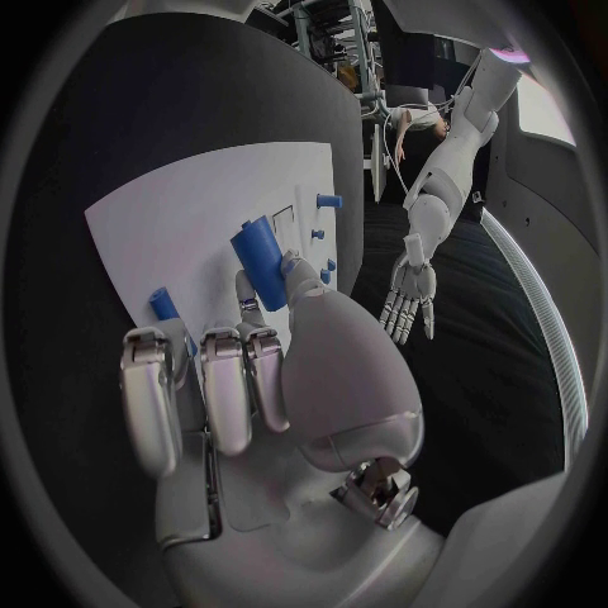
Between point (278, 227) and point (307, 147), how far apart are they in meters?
0.147

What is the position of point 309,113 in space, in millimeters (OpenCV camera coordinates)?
(17, -261, 221)

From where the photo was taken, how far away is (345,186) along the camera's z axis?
416 mm

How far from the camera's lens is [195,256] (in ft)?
0.406

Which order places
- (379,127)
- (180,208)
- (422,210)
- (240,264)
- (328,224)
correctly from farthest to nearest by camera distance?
1. (379,127)
2. (328,224)
3. (422,210)
4. (240,264)
5. (180,208)

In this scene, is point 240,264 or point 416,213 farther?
point 416,213

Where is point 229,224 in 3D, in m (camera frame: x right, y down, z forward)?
(-0.066, -0.060, 0.147)

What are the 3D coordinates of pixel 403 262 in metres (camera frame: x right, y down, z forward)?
(0.247, -0.078, 0.355)

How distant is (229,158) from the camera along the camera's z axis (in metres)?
0.131

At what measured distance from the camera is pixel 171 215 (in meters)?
0.099

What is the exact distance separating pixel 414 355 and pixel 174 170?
3.678ft

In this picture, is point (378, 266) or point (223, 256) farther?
point (378, 266)

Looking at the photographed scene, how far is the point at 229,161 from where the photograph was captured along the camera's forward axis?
5.18 inches

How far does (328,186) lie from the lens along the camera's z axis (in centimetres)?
31.5

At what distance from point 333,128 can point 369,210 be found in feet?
6.660

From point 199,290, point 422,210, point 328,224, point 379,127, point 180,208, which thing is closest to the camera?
point 180,208

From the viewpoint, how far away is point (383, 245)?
1.490 metres

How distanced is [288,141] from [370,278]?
3.930 ft

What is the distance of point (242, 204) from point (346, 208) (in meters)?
0.381

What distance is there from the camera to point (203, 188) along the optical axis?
0.383 feet

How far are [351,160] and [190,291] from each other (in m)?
0.528

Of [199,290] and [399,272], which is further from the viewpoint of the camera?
[399,272]

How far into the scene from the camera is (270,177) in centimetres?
17.9
